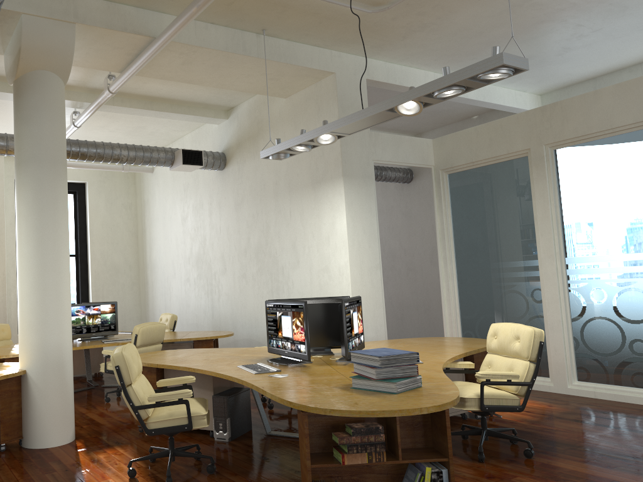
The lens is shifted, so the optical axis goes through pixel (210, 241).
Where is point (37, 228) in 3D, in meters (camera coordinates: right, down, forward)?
(-1.70, -0.12, 5.46)

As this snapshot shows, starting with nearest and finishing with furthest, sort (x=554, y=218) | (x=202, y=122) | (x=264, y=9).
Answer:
(x=264, y=9) < (x=554, y=218) < (x=202, y=122)

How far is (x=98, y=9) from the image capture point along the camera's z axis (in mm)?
5679

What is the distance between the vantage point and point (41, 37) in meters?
5.43

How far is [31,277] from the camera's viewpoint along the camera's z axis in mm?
5428

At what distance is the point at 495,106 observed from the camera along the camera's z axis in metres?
9.06

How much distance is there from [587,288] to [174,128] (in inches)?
274

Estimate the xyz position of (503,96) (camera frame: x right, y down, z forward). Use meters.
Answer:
(4.77, -2.35, 9.04)

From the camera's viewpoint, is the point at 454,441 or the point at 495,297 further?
the point at 495,297

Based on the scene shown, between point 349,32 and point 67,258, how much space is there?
14.1 feet

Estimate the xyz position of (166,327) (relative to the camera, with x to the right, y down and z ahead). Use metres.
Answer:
(-0.76, 1.50, 9.70)

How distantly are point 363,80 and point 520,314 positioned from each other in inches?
143

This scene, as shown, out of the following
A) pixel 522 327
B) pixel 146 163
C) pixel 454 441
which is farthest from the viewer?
pixel 146 163

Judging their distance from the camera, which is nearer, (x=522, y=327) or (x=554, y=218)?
(x=522, y=327)

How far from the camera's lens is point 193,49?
6.30 meters

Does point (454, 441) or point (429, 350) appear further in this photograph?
point (429, 350)

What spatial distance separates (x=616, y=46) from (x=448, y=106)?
2681 millimetres

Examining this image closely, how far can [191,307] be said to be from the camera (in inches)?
423

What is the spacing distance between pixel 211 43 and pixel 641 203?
4.92 meters

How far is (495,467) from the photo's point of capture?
4169mm

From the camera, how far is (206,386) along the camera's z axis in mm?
5415

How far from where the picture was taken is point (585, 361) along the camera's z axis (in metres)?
6.35

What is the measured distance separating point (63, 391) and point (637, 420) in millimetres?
5460
